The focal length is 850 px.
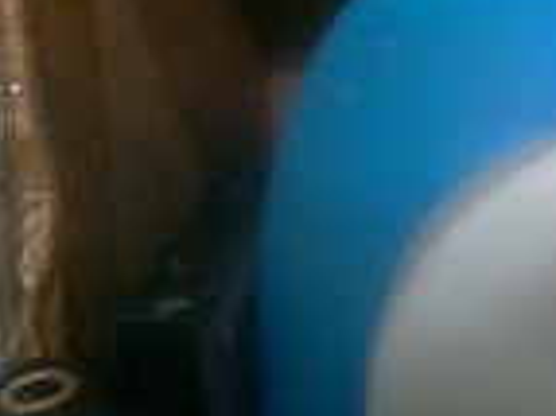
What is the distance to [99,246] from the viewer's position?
0.077m

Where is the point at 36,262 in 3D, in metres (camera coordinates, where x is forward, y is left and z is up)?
(0.079, 0.020, -0.005)

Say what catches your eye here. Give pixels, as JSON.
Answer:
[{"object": "blue bottle", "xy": [476, 95]}]

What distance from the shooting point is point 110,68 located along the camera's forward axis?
0.328 feet

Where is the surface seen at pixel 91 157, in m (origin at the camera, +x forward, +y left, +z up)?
(0.091, 0.018, 0.005)

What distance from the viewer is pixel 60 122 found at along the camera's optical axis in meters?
0.083

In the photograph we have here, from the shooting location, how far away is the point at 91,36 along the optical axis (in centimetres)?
9.4

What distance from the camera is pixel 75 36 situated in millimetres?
90

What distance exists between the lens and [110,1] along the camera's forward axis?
101 mm

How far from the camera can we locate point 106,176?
0.081 meters

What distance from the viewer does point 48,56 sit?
3.22 inches
